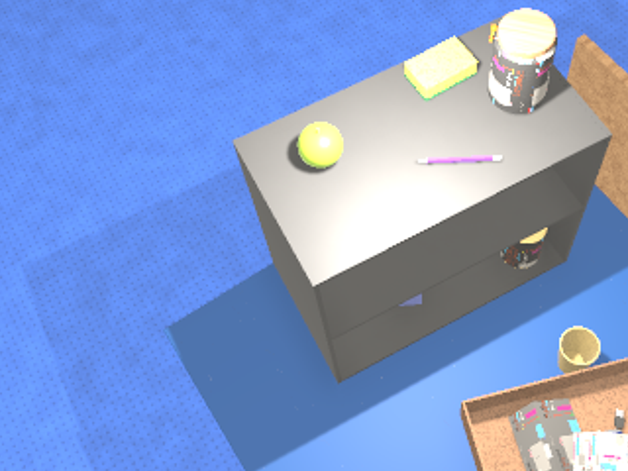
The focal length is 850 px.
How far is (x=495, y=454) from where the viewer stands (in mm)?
1403

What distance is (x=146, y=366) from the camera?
2.24 meters

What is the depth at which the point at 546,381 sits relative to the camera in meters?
1.38

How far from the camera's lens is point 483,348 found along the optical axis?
1.49 m

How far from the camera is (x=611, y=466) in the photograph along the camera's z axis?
3.968 feet

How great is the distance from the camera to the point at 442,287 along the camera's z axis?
5.065 feet

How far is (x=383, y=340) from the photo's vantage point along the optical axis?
4.953 feet

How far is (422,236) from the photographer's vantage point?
4.480 feet

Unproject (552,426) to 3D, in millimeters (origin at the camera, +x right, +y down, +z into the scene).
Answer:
(376, 301, 1327)

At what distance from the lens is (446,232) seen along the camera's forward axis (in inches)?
53.71
